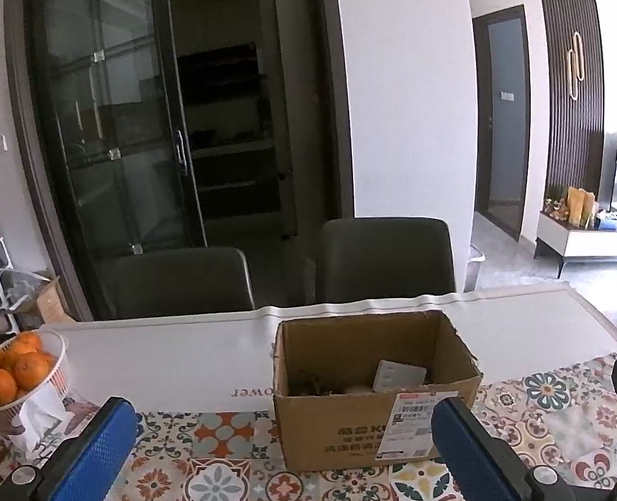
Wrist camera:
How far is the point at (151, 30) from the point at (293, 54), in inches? About 26.1 in
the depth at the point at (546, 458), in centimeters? About 37.0 cm
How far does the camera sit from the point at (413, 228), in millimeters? About 952 mm
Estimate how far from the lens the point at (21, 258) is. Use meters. About 1.538 m
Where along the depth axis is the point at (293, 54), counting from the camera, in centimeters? About 150.7 cm
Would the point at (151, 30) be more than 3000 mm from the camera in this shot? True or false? False
